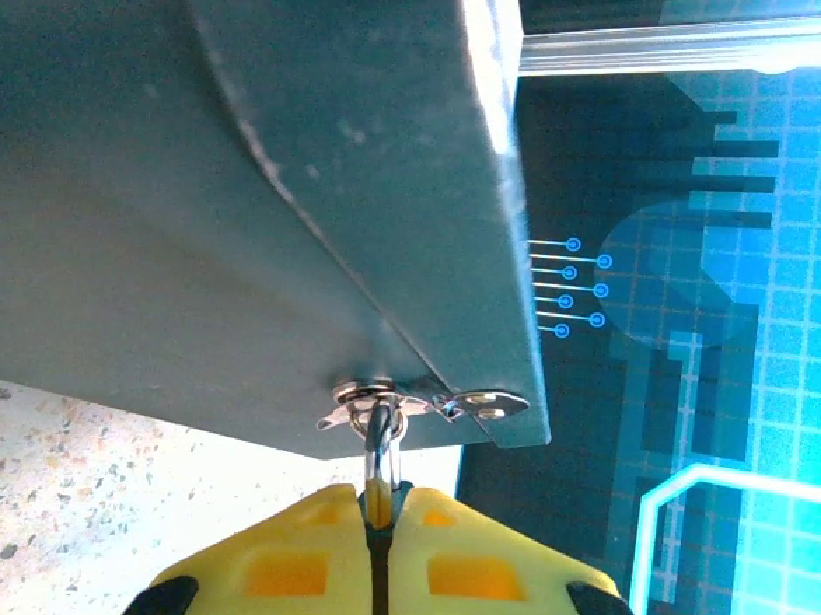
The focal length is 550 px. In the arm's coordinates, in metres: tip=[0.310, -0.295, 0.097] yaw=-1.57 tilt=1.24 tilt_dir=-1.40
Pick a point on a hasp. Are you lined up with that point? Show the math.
Hasp: at (387, 397)
Spot straight below the gripper: (23, 432)
Gap right in the picture ≈ 0.008 m
Gap up in the picture ≈ 0.019 m
Picture right, in the arm's axes = (cos(yaw), sin(yaw)) = (cos(-1.57), sin(-1.57)) = (0.001, -1.000)
Picture up, in the arm's axes = (-sin(yaw), cos(yaw)) = (1.000, 0.001)
Move = gap right * picture right + gap up * picture up = 0.008 * (0.001, -1.000) + 0.019 * (1.000, 0.001) = (0.019, -0.008) m
Target = tip + move = (0.310, -0.295) + (0.019, -0.008) = (0.329, -0.303) m
Length of the move = sqrt(0.019^2 + (-0.008)^2) = 0.021 m
Lined up (within 0.02 m)? 0.021 >= 0.02, so no
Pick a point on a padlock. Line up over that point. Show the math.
Padlock: at (380, 463)
Spot straight below the gripper: (23, 432)
Gap right in the picture ≈ -0.003 m
Gap up in the picture ≈ 0.013 m (measured in the arm's xy plane; from this camera angle, the point appears below the landing spot)
Picture right, in the arm's axes = (cos(yaw), sin(yaw)) = (cos(-1.57), sin(-1.57)) = (0.001, -1.000)
Picture up, in the arm's axes = (-sin(yaw), cos(yaw)) = (1.000, 0.001)
Move = gap right * picture right + gap up * picture up = -0.003 * (0.001, -1.000) + 0.013 * (1.000, 0.001) = (0.013, 0.003) m
Target = tip + move = (0.310, -0.295) + (0.013, 0.003) = (0.323, -0.292) m
Length of the move = sqrt(0.013^2 + 0.003^2) = 0.013 m
Lined up before moving (within 0.02 m)? 0.013 < 0.02, so yes
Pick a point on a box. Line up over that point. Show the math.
Box: at (205, 194)
Spot straight below the gripper: (23, 432)
Gap right in the picture ≈ -0.031 m (measured in the arm's xy plane; from this camera angle, the point appears right of the landing spot)
Gap up in the picture ≈ 0.057 m
Picture right, in the arm's axes = (cos(yaw), sin(yaw)) = (cos(-1.57), sin(-1.57)) = (0.001, -1.000)
Picture up, in the arm's axes = (-sin(yaw), cos(yaw)) = (1.000, 0.001)
Move = gap right * picture right + gap up * picture up = -0.031 * (0.001, -1.000) + 0.057 * (1.000, 0.001) = (0.057, 0.031) m
Target = tip + move = (0.310, -0.295) + (0.057, 0.031) = (0.367, -0.264) m
Length of the move = sqrt(0.057^2 + 0.031^2) = 0.065 m
Lined up before moving (within 0.02 m)? 0.065 >= 0.02, so no
